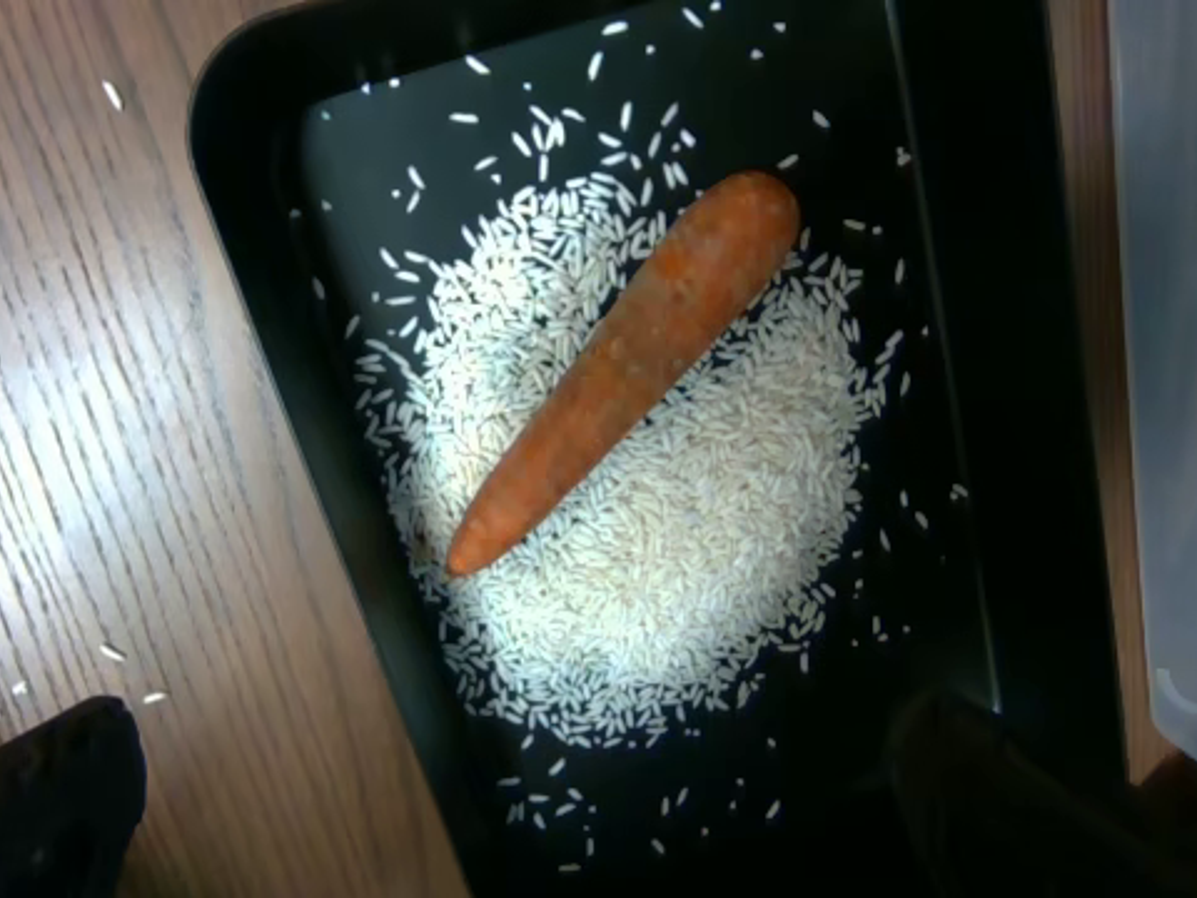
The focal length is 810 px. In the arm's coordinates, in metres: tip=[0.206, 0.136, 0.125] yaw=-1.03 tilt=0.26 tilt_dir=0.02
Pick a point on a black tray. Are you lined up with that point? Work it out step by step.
Black tray: pixel (991, 587)
Going straight down, the gripper lands at: (445, 461)
Offset right in the image ~ 0.170 m
Offset up in the image ~ -0.044 m
Image right, in the arm's axes = (cos(yaw), sin(yaw)) = (cos(-1.03), sin(-1.03)) = (0.515, -0.857)
Image up, in the arm's axes = (-sin(yaw), cos(yaw)) = (0.857, 0.515)
Move = offset right * image right + offset up * image up = 0.170 * (0.515, -0.857) + (-0.044) * (0.857, 0.515) = (0.050, -0.168) m
Target = tip + move = (0.206, 0.136) + (0.050, -0.168) = (0.256, -0.032) m
Distance to move = sqrt(0.050**2 + (-0.168)**2) = 0.175 m
Lined up (within 0.02 m)? 0.175 >= 0.02, so no
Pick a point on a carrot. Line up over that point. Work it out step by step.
Carrot: pixel (709, 270)
Going straight down, the gripper lands at: (445, 461)
Offset right in the image ~ 0.061 m
Offset up in the image ~ 0.053 m
Image right, in the arm's axes = (cos(yaw), sin(yaw)) = (cos(-1.03), sin(-1.03)) = (0.515, -0.857)
Image up, in the arm's axes = (-sin(yaw), cos(yaw)) = (0.857, 0.515)
Move = offset right * image right + offset up * image up = 0.061 * (0.515, -0.857) + 0.053 * (0.857, 0.515) = (0.077, -0.025) m
Target = tip + move = (0.206, 0.136) + (0.077, -0.025) = (0.283, 0.111) m
Distance to move = sqrt(0.077**2 + (-0.025)**2) = 0.081 m
Lined up already (within 0.02 m)? 0.081 >= 0.02, so no
